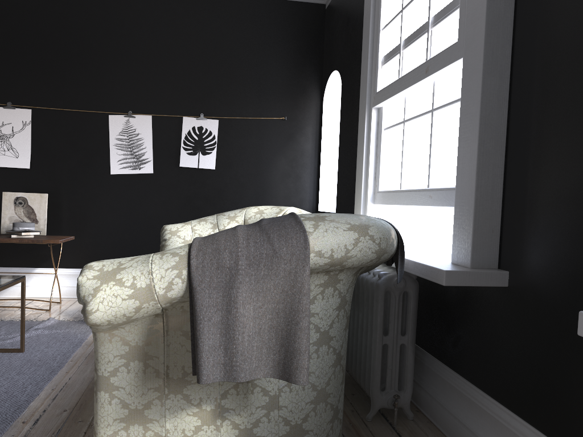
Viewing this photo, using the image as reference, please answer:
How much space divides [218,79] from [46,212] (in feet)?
7.81

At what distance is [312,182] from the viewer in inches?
238

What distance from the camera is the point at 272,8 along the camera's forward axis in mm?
5860

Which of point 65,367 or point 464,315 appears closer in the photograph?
point 464,315

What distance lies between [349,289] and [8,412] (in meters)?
1.94

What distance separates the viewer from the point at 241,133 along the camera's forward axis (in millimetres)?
5884

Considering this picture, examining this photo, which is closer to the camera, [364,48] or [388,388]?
[388,388]

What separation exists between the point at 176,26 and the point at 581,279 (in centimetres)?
519

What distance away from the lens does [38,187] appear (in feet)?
18.3

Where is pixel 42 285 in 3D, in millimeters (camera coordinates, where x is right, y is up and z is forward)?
(-2765, -631, 5604)

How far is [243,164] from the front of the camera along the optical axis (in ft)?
19.4

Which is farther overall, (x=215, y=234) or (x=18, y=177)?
(x=18, y=177)

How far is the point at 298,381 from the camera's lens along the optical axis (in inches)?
66.0

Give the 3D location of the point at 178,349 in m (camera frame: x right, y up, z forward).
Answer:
(-0.41, -0.44, 1.83)

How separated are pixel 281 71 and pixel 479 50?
397 centimetres

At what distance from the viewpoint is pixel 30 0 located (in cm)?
544

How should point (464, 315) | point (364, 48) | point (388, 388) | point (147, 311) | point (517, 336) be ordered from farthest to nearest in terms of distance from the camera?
point (364, 48)
point (388, 388)
point (464, 315)
point (517, 336)
point (147, 311)

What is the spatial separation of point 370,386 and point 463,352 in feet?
1.76

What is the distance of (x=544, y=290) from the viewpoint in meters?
1.95

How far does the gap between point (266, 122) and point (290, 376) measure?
459 centimetres

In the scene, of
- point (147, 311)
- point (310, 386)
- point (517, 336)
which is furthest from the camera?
point (517, 336)

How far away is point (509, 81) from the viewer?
2.21 m

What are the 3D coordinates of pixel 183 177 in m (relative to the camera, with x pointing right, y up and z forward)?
(-1.25, 0.59, 5.81)
